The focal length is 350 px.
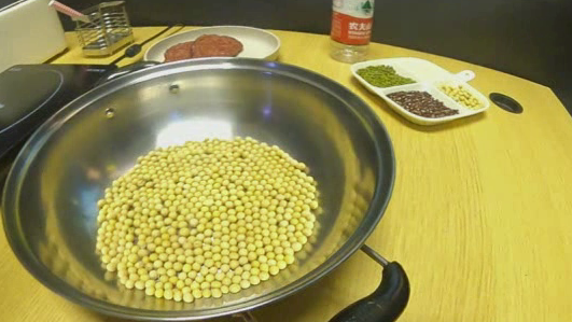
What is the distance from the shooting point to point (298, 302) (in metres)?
0.203

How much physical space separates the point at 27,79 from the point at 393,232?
0.510 metres

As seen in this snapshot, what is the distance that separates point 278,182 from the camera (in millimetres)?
268

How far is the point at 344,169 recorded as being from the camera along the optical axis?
25.0 centimetres

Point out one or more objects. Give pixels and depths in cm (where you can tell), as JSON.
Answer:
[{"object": "wide steel pot", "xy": [69, 173], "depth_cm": 23.5}, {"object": "white toaster", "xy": [4, 36], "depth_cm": 44.0}, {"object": "plastic bottle", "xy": [352, 1], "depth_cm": 44.1}, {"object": "round wooden table", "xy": [500, 260], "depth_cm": 22.8}, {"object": "wire basket", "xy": [103, 26]}]

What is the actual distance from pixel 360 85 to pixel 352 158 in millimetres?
244

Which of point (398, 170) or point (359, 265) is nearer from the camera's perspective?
point (359, 265)

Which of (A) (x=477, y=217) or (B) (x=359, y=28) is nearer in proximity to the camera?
(A) (x=477, y=217)

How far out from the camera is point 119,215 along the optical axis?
23.8cm

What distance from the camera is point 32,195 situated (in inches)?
7.60

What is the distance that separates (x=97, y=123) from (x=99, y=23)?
0.414m

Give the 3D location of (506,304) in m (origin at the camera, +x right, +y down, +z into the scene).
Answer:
(0.170, 0.110, 0.196)

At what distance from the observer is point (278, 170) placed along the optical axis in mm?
278

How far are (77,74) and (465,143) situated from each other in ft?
1.577

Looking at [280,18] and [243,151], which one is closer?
[243,151]

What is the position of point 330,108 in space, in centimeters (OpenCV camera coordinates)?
(3.6, -4.8, 27.4)

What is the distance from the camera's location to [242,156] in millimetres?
292

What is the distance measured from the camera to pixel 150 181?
268 millimetres
